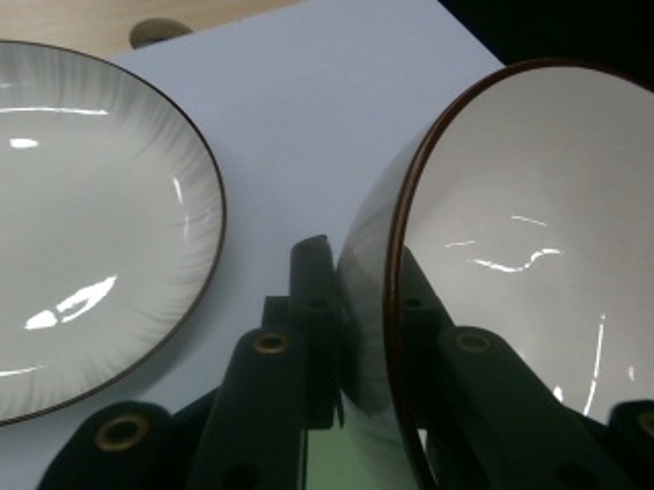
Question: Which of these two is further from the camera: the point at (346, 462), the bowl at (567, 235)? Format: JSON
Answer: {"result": "point at (346, 462)"}

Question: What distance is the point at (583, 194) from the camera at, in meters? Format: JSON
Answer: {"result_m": 0.119}

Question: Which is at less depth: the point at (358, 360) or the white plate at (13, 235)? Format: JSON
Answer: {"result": "point at (358, 360)"}

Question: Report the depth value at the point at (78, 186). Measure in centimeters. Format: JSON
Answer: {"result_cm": 21.5}

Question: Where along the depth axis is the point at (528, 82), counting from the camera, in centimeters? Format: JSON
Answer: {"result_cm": 9.2}

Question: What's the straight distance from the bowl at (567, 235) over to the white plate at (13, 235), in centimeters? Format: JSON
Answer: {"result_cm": 22.3}

